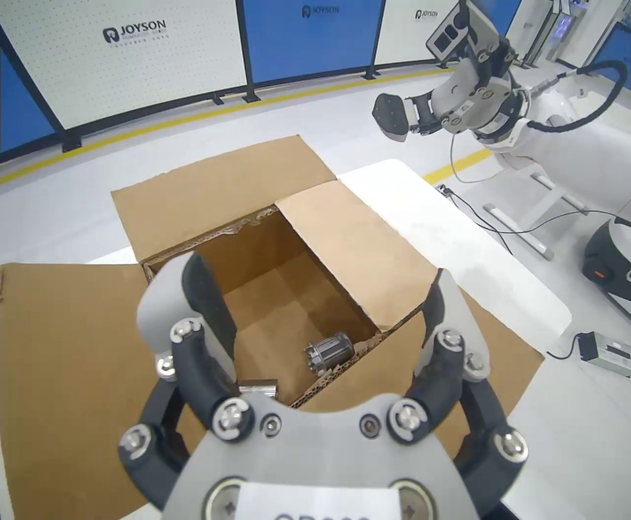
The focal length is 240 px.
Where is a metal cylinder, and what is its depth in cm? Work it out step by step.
Pixel: (336, 349)
Opposite edges: (308, 364), (350, 340)
Apparent size = √((350 - 308)² + (364 - 340)²) = 48 px
True size ≈ 7.0 cm
Distance from the camera = focal length · true size / apparent size = 240 · 7.0 / 48 = 35.0 cm
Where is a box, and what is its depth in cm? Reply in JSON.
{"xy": [305, 264], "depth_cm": 47.3}
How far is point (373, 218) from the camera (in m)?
0.340
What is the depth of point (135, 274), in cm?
26.6
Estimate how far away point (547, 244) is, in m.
1.349
